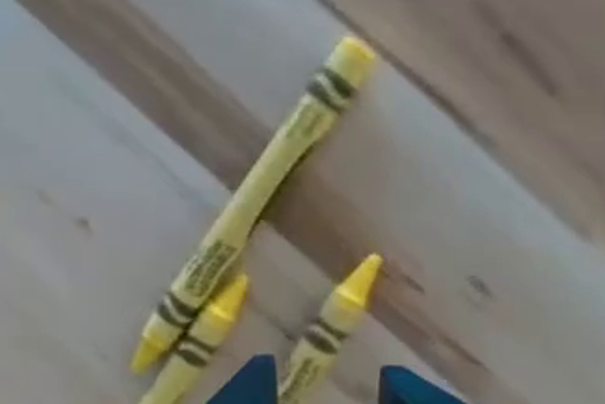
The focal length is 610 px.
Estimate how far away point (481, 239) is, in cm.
13.4
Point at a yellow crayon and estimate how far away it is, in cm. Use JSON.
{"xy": [339, 77], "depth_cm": 12.8}
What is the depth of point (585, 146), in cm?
12.7
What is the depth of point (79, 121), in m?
0.14
